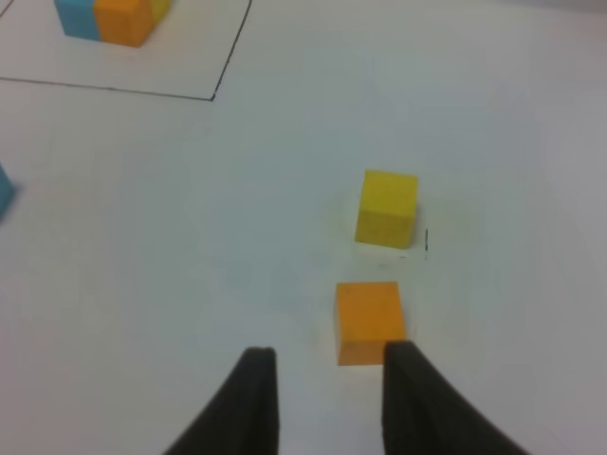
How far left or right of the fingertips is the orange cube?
1.8in right

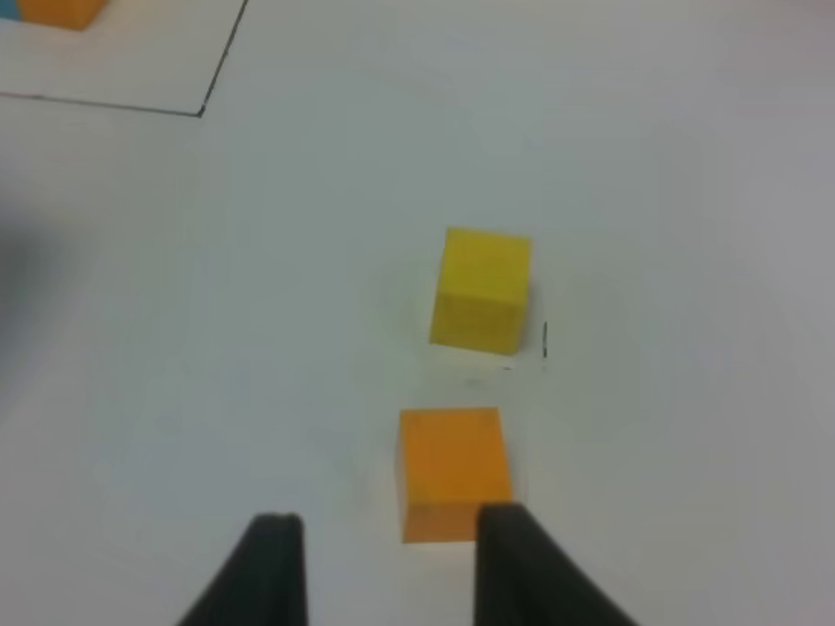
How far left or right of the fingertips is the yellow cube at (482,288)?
2.6in right

